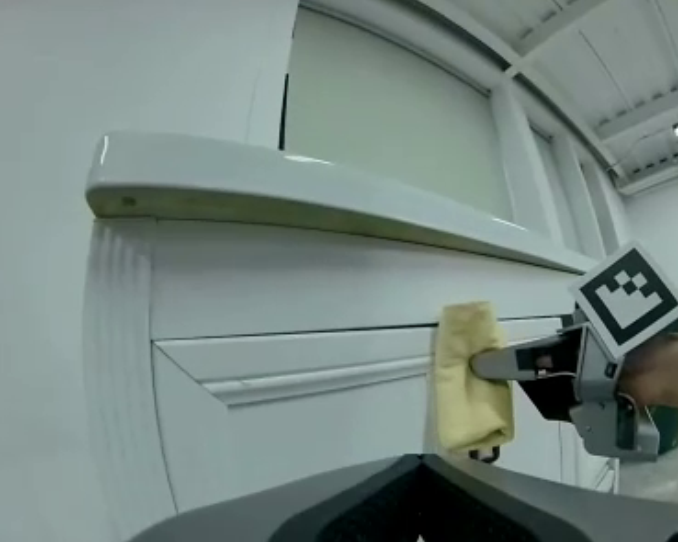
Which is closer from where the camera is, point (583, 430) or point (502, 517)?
point (502, 517)

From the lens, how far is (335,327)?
239 millimetres

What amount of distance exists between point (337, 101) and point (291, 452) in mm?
1342

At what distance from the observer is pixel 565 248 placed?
0.44 m

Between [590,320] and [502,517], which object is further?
[590,320]

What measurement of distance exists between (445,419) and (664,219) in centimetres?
478.7

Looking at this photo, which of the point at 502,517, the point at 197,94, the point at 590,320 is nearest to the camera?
the point at 502,517

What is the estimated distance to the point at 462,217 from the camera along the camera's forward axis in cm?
30.3

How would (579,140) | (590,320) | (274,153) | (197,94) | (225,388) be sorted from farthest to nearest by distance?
(579,140) > (197,94) > (274,153) > (225,388) > (590,320)

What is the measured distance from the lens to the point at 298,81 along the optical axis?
1.15 meters

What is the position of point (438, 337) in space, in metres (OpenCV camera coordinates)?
(0.102, 0.068, 0.269)

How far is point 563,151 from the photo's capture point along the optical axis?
2.16 m

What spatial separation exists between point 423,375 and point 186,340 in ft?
0.70

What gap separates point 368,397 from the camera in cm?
23.4

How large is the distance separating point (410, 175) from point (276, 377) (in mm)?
1198

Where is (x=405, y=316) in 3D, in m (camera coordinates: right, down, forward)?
(0.065, 0.046, 0.268)

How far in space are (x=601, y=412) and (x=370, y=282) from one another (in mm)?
230

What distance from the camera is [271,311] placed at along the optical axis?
0.22 metres

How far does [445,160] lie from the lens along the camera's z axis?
1.38 m

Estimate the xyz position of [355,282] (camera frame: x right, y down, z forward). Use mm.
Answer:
(15, 10, 259)

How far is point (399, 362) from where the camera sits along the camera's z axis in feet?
0.83

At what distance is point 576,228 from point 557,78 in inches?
58.50

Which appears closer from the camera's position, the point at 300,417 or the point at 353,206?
the point at 300,417
